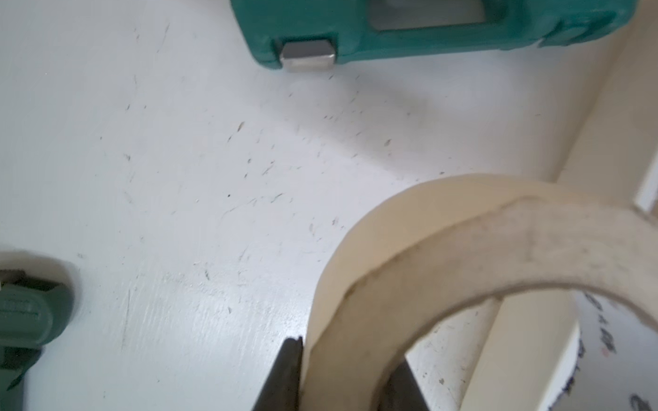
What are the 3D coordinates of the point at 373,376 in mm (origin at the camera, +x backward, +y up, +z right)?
(-74, -36, 10)

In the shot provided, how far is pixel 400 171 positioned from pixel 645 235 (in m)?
0.17

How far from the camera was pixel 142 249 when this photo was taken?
0.24 meters

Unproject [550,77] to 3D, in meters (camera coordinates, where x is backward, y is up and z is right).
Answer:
(-0.222, 0.090, 0.166)

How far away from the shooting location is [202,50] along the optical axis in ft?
0.71

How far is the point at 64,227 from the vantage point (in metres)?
0.24

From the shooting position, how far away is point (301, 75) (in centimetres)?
22.0

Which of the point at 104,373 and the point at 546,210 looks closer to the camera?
the point at 546,210

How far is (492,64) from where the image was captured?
0.720ft

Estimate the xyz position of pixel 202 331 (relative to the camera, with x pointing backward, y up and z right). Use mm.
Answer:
(-253, -89, -96)

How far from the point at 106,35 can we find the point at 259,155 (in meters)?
0.13

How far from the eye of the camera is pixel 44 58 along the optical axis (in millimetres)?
216

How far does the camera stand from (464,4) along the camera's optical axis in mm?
207

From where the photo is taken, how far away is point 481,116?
226 mm

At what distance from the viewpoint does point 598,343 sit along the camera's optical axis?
105 mm

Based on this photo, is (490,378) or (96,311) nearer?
(490,378)

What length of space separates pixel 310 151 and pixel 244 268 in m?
0.10

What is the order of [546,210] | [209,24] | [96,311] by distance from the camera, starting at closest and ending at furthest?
[546,210]
[209,24]
[96,311]

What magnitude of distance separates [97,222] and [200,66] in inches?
5.10

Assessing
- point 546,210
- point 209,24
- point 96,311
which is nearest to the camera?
point 546,210

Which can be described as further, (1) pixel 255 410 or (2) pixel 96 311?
(2) pixel 96 311

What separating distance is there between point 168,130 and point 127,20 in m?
0.07

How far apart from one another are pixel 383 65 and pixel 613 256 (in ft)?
0.61
